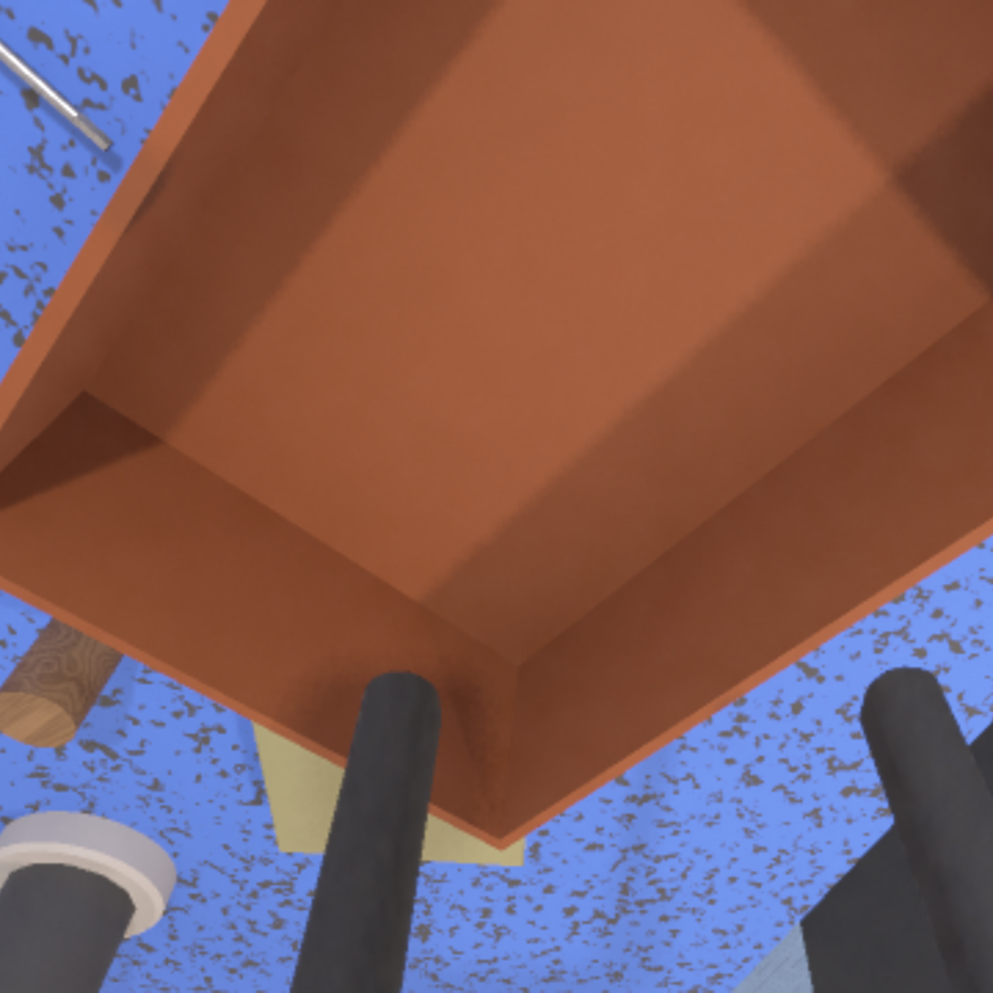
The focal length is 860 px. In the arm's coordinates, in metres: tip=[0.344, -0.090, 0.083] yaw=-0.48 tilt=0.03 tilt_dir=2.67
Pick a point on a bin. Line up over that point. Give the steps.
Bin: pixel (627, 343)
Where the gripper would land: (629, 328)
Gap right in the image ≈ 0.000 m
Gap up in the image ≈ -0.006 m
Image right, in the arm's axes = (cos(yaw), sin(yaw)) = (cos(-0.48), sin(-0.48)) = (0.887, -0.462)
Image up, in the arm's axes = (-sin(yaw), cos(yaw)) = (0.462, 0.887)
Move = gap right · image right + gap up · image up = 0.000 · (0.887, -0.462) + (-0.006) · (0.462, 0.887) = (-0.003, -0.005) m
Goal = tip + move = (0.344, -0.090) + (-0.003, -0.005) = (0.341, -0.095) m
Length of the move = √((-0.003)² + (-0.005)²) = 0.006 m
Lined up before moving (within 0.02 m)? 0.006 < 0.02, so yes
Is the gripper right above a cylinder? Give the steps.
Cylinder: pixel (53, 688)
Where the gripper would land: (629, 328)
Gap right in the image ≈ -0.196 m
Gap up in the image ≈ -0.115 m
Image right, in the arm's axes = (cos(yaw), sin(yaw)) = (cos(-0.48), sin(-0.48)) = (0.887, -0.462)
Image up, in the arm's axes = (-sin(yaw), cos(yaw)) = (0.462, 0.887)
Move = gap right · image right + gap up · image up = -0.196 · (0.887, -0.462) + (-0.115) · (0.462, 0.887) = (-0.227, -0.011) m
Goal = tip + move = (0.344, -0.090) + (-0.227, -0.011) = (0.117, -0.101) m
Length of the move = √((-0.227)² + (-0.011)²) = 0.227 m
Lined up (within 0.02 m)? 0.227 ≥ 0.02, so no
